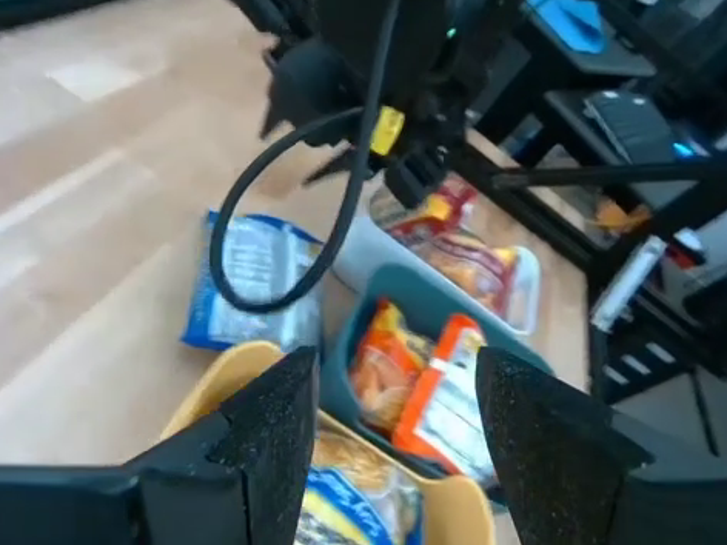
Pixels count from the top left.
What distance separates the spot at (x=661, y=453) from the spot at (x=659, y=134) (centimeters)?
137.3
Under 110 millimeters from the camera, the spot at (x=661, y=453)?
Yes
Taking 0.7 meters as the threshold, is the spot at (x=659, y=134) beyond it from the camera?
Yes
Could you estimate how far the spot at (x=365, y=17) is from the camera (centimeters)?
22.2
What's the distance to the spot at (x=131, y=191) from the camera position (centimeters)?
42.5
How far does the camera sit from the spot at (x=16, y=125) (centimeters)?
40.1
